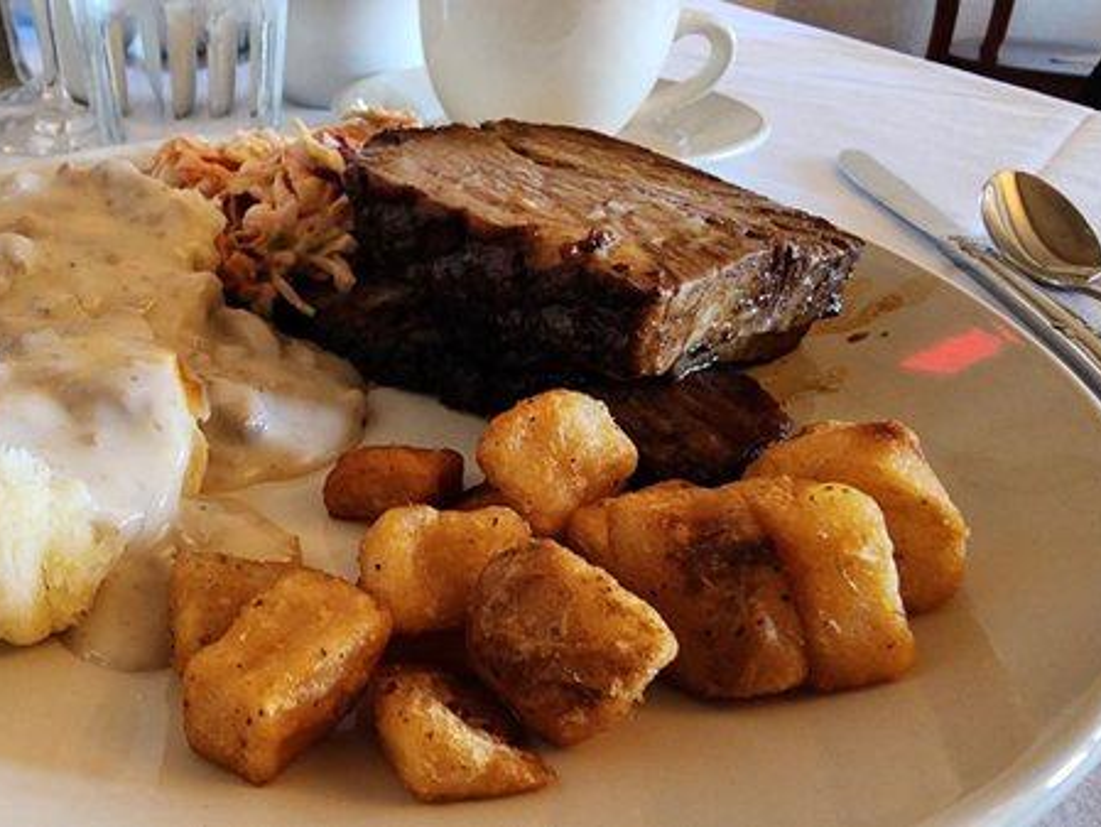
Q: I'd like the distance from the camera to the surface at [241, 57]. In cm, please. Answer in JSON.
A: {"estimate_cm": 61.6}
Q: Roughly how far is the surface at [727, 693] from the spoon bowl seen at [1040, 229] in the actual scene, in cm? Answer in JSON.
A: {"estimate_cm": 24.3}
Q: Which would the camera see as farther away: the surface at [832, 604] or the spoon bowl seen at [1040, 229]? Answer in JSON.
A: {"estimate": "spoon bowl seen at [1040, 229]"}
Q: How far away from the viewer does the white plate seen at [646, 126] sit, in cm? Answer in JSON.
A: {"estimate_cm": 63.7}
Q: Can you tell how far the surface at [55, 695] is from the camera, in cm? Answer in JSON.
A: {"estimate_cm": 37.9}
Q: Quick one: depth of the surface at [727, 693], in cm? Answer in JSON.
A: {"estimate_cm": 37.7}
